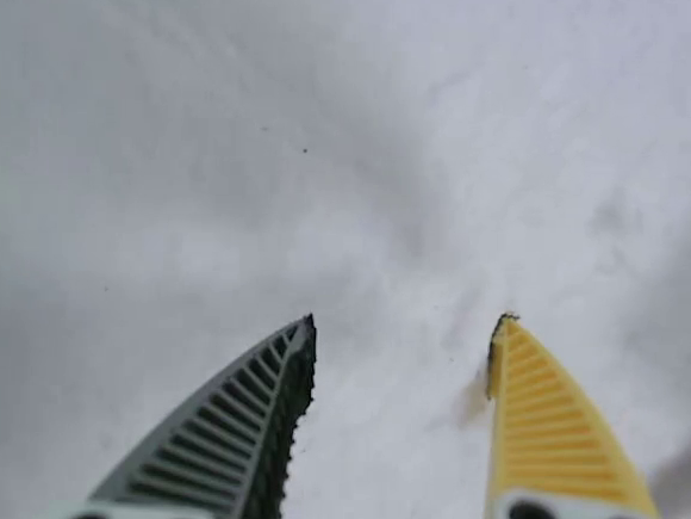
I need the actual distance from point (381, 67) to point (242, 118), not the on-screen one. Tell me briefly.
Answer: About 4.0 cm.
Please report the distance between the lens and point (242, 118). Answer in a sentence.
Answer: It's about 14.4 cm away.
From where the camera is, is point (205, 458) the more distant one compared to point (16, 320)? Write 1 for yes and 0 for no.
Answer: 0
